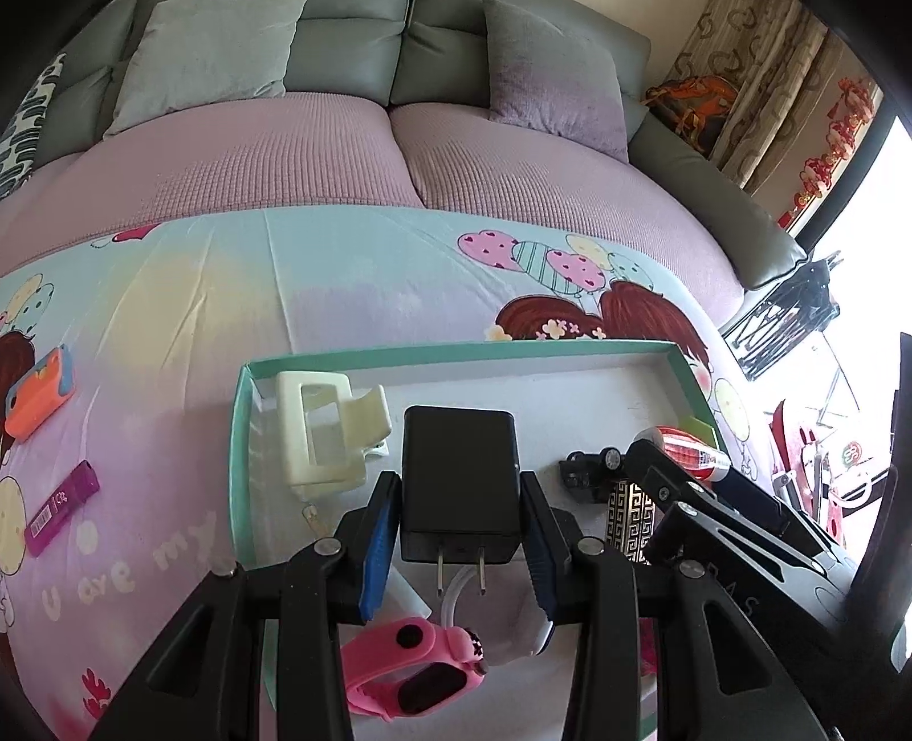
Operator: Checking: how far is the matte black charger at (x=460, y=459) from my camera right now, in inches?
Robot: I'd say 4.5 inches.
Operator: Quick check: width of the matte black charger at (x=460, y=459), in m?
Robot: About 0.037 metres across.
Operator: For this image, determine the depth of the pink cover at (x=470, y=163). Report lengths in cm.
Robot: Maybe 39.4 centimetres.
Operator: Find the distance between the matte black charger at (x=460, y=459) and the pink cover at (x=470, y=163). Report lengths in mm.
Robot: It's about 430 millimetres.
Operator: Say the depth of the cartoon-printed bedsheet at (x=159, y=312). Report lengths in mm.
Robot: 162 millimetres or so.
